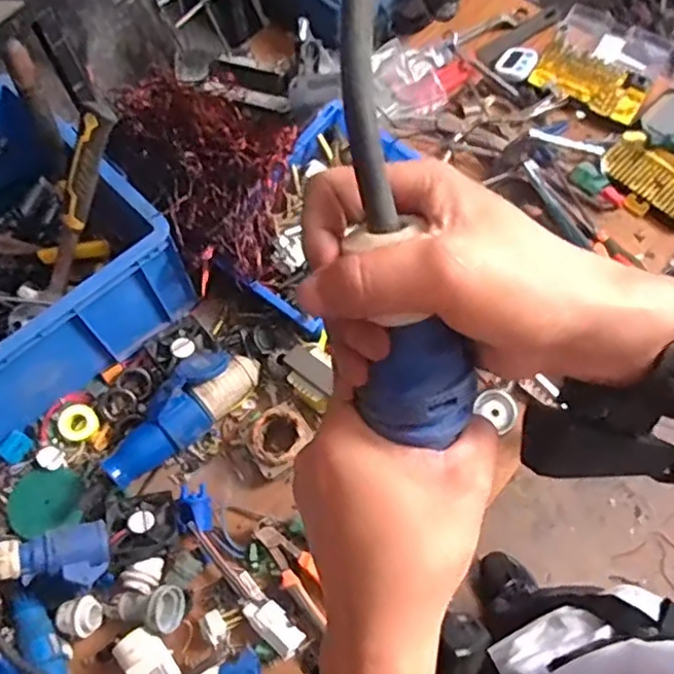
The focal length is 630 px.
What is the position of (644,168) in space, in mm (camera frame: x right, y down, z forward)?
(505, -272, 1037)

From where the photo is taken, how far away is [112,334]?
2.784 feet

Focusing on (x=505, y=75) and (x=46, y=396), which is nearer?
(x=46, y=396)

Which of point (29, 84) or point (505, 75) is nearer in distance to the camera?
point (29, 84)

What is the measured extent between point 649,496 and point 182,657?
1.19 metres

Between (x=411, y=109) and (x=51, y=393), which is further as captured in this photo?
(x=411, y=109)

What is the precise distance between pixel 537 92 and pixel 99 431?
0.88 metres

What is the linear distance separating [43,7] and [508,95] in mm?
734

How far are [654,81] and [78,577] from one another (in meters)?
1.18

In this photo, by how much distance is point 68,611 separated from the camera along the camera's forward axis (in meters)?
0.73

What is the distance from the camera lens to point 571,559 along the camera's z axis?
1.50 m

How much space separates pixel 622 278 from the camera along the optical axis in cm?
23.1

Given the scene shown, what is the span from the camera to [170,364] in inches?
34.01

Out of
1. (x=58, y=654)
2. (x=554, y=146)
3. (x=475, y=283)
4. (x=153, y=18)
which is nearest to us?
(x=475, y=283)

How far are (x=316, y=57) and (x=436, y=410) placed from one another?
92.3 cm

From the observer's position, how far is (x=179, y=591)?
2.461 feet

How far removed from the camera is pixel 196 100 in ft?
2.79

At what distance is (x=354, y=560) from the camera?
23.9 cm

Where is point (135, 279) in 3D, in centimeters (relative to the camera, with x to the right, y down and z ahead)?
(-25.4, -6.9, 82.6)

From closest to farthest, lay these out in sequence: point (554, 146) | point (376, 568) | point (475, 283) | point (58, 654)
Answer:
point (475, 283), point (376, 568), point (58, 654), point (554, 146)

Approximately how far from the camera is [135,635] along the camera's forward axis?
2.370 feet

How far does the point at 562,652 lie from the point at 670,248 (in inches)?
28.47

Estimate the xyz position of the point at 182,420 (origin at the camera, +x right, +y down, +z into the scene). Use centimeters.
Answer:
(-19.4, 10.9, 80.5)
